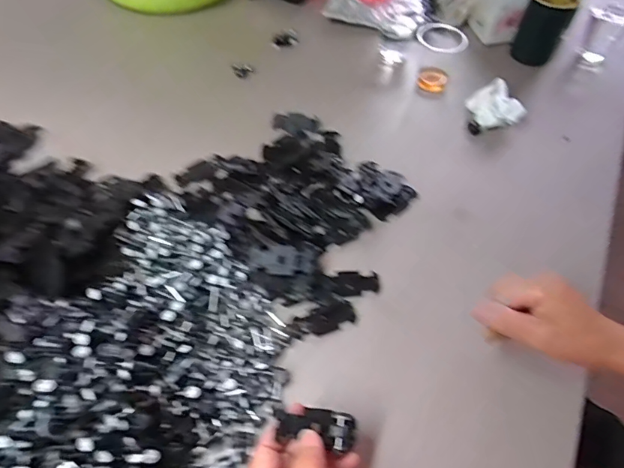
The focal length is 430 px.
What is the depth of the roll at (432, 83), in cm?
66.3
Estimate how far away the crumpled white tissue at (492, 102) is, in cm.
60.7
